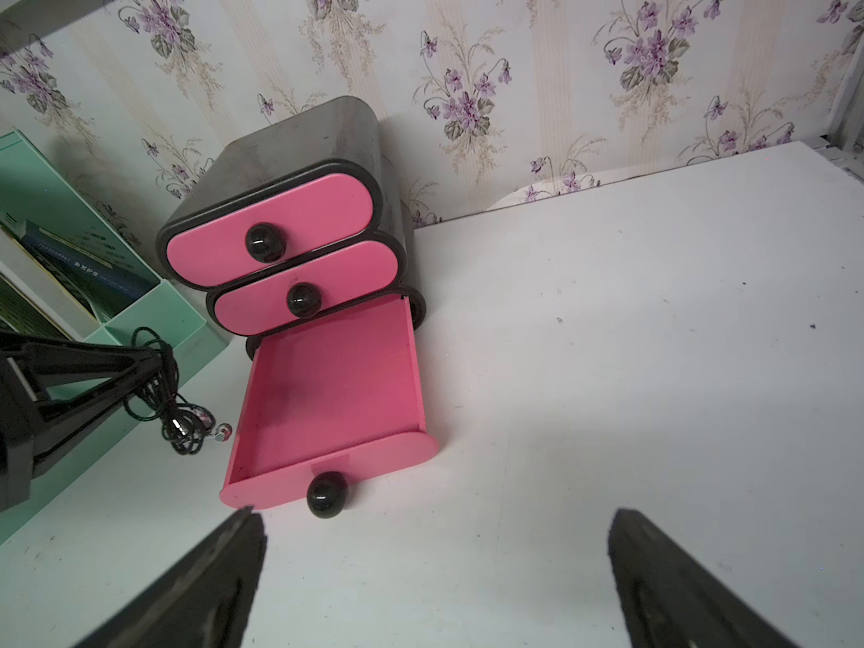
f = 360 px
Guess how far the open bottom drawer at pixel 335,386 is from the lens.
[a] 97 cm [b] 59 cm [c] 37 cm [d] 158 cm
[c] 37 cm
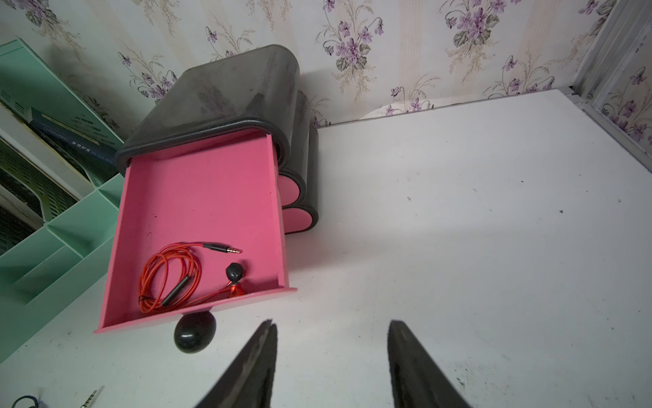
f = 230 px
Guess how far the open pink drawer at pixel 197,198 is from the lens.
[a] 94 cm [b] 178 cm [c] 26 cm [d] 49 cm
[c] 26 cm
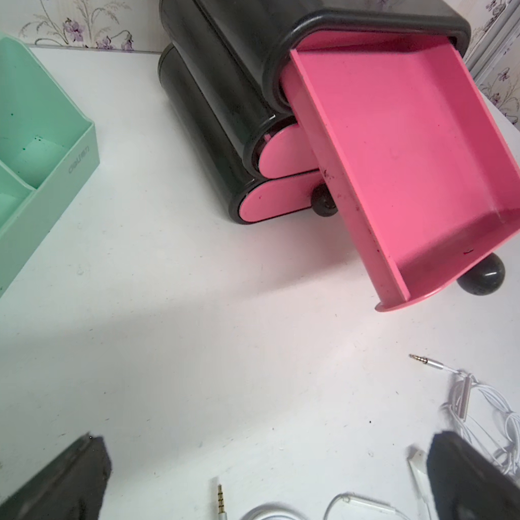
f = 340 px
Guess how far the pink drawer at pixel 411,165 is from the lens.
[a] 26 cm [b] 13 cm
[a] 26 cm
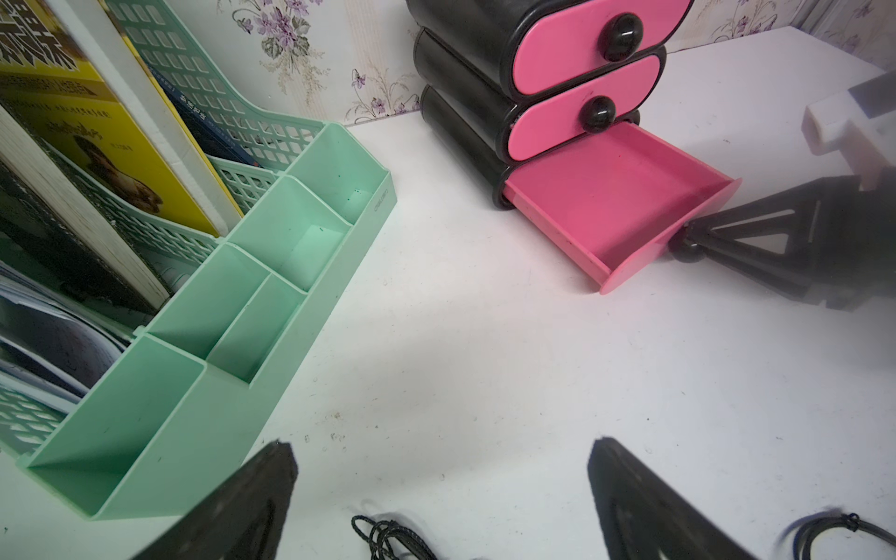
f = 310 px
Guess how far the green file organizer at pixel 339,271 is from the lens.
[a] 21 cm [b] 31 cm
[b] 31 cm
